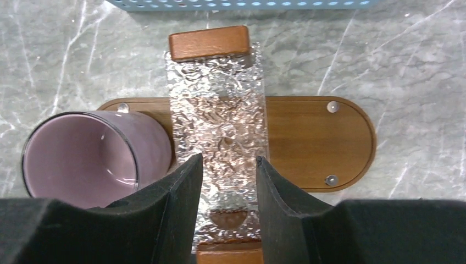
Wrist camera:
- hand lateral shift for the purple cup located at (82,159): Left by 5.5 in
- the purple cup located at (82,159) offset from fingertips along pointing direction: 1.6 in
